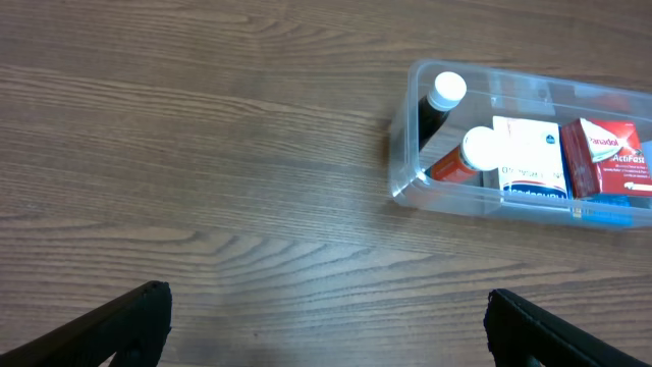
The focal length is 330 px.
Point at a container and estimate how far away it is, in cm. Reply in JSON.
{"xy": [507, 93], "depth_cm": 35.0}
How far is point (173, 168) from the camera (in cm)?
35.4
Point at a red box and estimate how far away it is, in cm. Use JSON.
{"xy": [605, 159], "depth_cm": 34.6}
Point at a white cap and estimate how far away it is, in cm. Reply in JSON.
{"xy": [446, 93], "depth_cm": 29.0}
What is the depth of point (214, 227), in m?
0.341
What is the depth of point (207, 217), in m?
0.343
